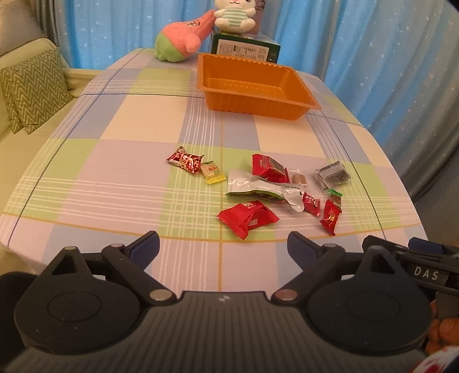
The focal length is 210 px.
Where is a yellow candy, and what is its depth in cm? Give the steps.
Location: (212, 172)
Edge pixels: (206, 162), (217, 182)
Size in pixels = √((217 - 206)² + (182 - 162)²) = 23 px
Real size ≈ 3.5 cm
Depth = focal length · real size / size in pixels = 210 · 3.5 / 23 = 32.0 cm
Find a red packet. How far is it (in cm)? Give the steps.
Location: (248, 218)
Edge pixels: (228, 227), (266, 206)
Size in pixels = √((266 - 228)² + (227 - 206)²) = 43 px
Real size ≈ 5.6 cm
Depth = focal length · real size / size in pixels = 210 · 5.6 / 43 = 27.3 cm
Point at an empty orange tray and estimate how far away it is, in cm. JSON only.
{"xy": [256, 98], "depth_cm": 40.7}
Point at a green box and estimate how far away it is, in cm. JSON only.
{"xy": [244, 48], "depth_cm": 53.8}
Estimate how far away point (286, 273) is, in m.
0.235
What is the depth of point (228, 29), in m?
0.517
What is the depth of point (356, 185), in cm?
36.5
